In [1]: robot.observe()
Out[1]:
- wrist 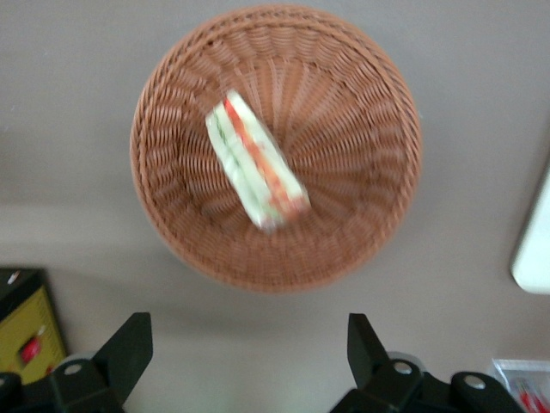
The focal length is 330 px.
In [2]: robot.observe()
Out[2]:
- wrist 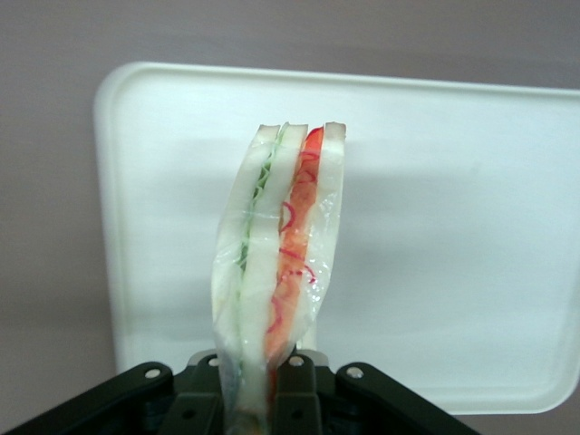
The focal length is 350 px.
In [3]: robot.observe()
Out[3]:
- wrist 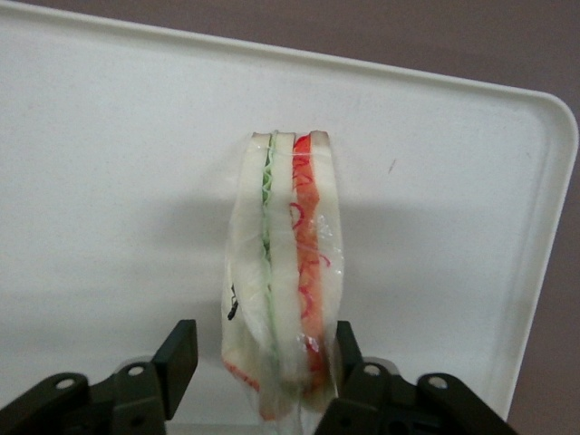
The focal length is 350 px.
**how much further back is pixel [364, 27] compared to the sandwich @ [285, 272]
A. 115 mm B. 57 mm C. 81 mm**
B.

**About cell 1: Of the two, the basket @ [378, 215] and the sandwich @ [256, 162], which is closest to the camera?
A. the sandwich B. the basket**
A.

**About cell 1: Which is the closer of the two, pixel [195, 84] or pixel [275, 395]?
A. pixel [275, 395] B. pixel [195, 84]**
B.

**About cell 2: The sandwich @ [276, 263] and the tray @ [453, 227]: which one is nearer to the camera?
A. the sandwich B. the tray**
A.

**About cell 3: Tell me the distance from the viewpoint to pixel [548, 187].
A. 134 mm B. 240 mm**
B.

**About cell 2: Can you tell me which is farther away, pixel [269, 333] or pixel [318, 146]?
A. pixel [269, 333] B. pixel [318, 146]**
B.

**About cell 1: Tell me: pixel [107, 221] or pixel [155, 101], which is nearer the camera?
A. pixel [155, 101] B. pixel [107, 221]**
A.

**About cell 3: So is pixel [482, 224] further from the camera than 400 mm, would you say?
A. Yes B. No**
B.

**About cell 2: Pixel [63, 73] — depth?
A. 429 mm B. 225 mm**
B.

